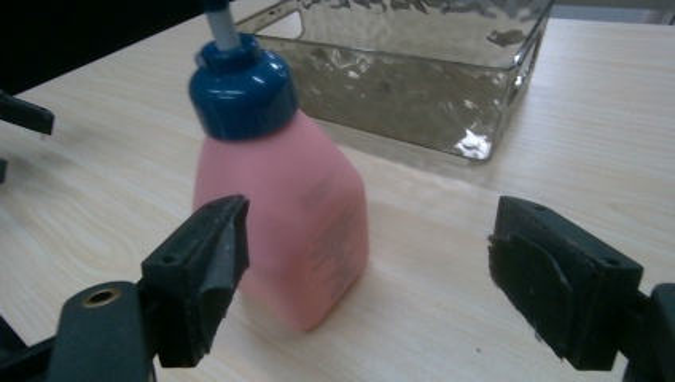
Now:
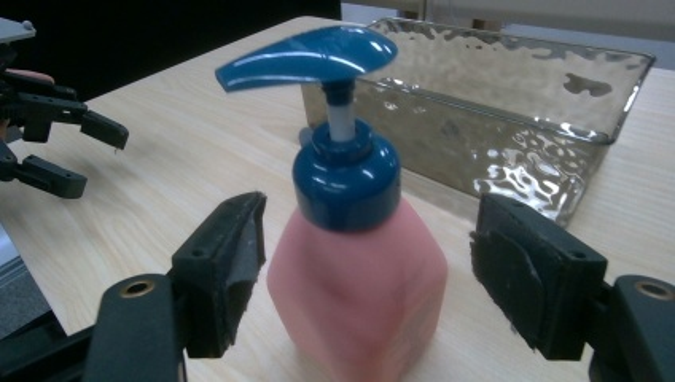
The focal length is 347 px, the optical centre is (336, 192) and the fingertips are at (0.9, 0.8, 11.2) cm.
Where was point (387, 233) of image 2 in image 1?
[288, 142]
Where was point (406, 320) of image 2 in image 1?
[321, 231]
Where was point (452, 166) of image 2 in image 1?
[384, 115]
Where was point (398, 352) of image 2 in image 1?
[323, 269]
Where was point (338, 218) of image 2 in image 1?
[236, 126]
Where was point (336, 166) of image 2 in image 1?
[226, 74]
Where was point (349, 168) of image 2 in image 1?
[238, 75]
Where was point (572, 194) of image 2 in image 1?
[492, 127]
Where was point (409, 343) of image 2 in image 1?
[335, 261]
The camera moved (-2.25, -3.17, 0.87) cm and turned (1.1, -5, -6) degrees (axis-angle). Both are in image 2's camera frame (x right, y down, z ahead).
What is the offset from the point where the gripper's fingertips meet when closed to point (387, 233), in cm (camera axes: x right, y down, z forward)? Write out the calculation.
In image 1: (288, 142)
Lens distortion: small
Without the rotation = (288, 142) rotated by (-1.1, 5, 6) degrees = (324, 146)
Shift in y = 146 - 233 = -87 px
Pixels from centre = 146 - 192 = -46 px
Depth = (focal length * move down - pixels from centre * move ahead) / shift = (347 * (-3.17) - (-46) * 0.87) / (-87) = (-1099.99 - (-40.02)) / (-87) = -1059.97 / (-87) = 12.2 cm
Right of the camera = (x - centre x) * depth / focal length = (387 - 336) * 12.2 / 347 = 1.8 cm
Down from the camera = (y - centre y) * depth / focal length = (233 - 192) * 12.2 / 347 = 1.4 cm
Offset = (right, down, depth) - fingertips = (1.8, 1.4, 12.2) - (0.9, 0.8, 11.2) = (0.9, 0.6, 1.0) cm
If I closed now, would that point be between the fingertips? maybe
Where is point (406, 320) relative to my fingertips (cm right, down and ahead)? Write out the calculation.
In image 1: (321, 231)
Lens distortion: small
Without the rotation = (321, 231) rotated by (-1.1, 5, 6) degrees = (347, 238)
Shift in y = 238 - 320 = -82 px
Pixels from centre = 238 - 192 = 46 px
Depth = (focal length * move down - pixels from centre * move ahead) / shift = (347 * (-3.17) - 46 * 0.87) / (-82) = (-1099.99 - 40.02) / (-82) = -1140.01 / (-82) = 13.9 cm
Right of the camera = (x - centre x) * depth / focal length = (406 - 336) * 13.9 / 347 = 2.8 cm
Down from the camera = (y - centre y) * depth / focal length = (320 - 192) * 13.9 / 347 = 5.1 cm
Offset = (right, down, depth) - fingertips = (2.8, 5.1, 13.9) - (0.9, 0.8, 11.2) = (1.9, 4.3, 2.7) cm
If I closed now, would that point be between the fingertips? no
